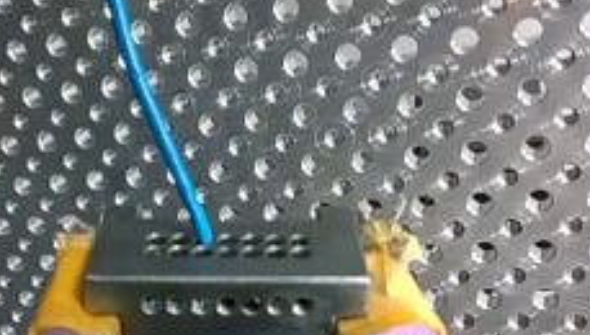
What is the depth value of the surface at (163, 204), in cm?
About 33.1cm.

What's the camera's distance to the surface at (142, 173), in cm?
About 32.8cm.

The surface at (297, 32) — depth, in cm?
About 28.5cm.

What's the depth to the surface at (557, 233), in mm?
About 288mm.

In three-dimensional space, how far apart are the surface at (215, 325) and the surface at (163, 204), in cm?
About 21.9cm.

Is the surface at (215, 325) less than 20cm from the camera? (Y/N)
Y.

